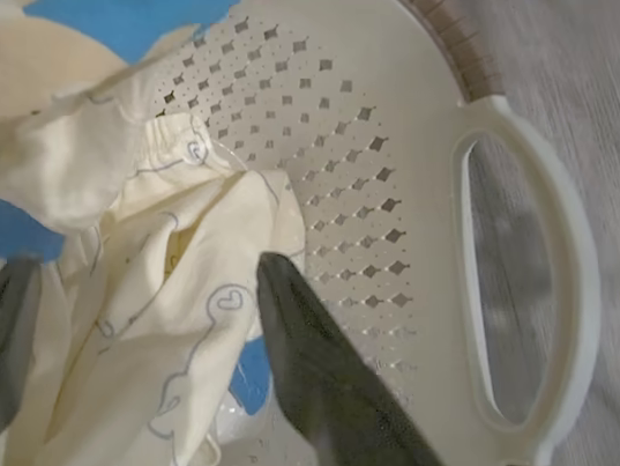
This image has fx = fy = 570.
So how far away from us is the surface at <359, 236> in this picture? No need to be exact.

about 218 mm

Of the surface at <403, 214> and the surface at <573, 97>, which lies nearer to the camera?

the surface at <403, 214>

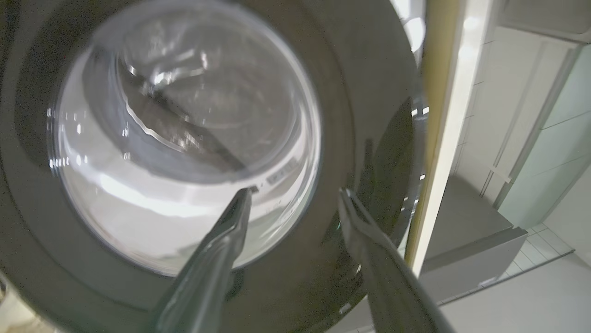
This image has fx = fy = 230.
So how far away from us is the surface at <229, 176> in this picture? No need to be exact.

about 430 mm

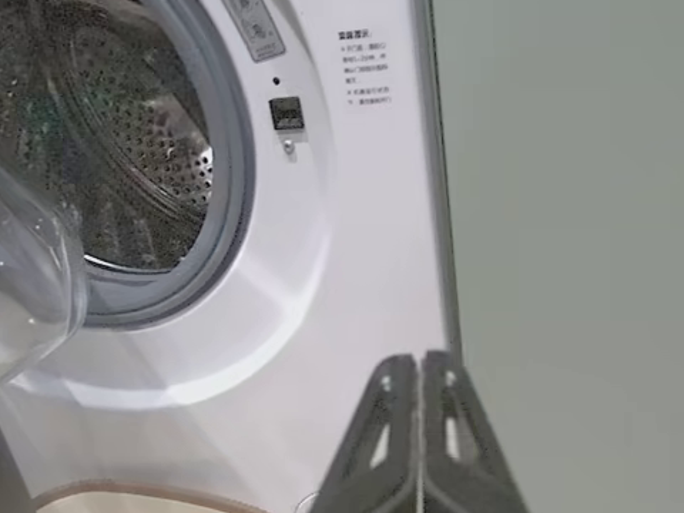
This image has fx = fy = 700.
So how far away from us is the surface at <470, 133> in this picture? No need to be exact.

about 446 mm

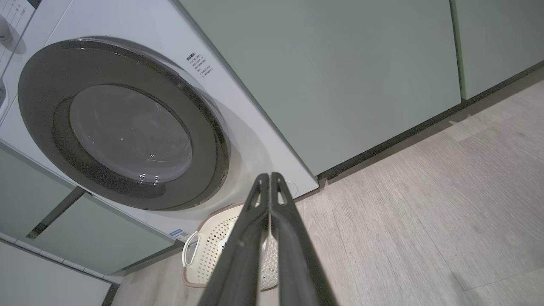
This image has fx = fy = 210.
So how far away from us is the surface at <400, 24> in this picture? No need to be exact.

about 387 mm

